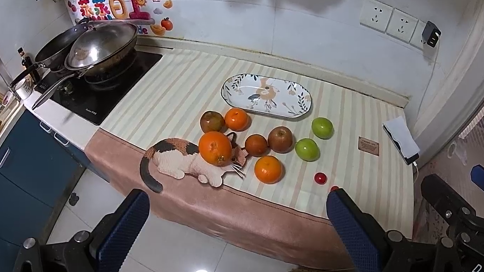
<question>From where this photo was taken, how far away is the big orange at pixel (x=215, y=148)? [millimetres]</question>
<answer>488 mm</answer>
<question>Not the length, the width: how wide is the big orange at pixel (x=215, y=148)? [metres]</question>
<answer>0.077 m</answer>
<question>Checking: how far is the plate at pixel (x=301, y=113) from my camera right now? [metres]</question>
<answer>0.611 m</answer>
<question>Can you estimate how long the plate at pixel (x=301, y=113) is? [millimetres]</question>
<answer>283 mm</answer>
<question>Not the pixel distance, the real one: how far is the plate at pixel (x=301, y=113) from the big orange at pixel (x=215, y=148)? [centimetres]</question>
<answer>28.0 cm</answer>
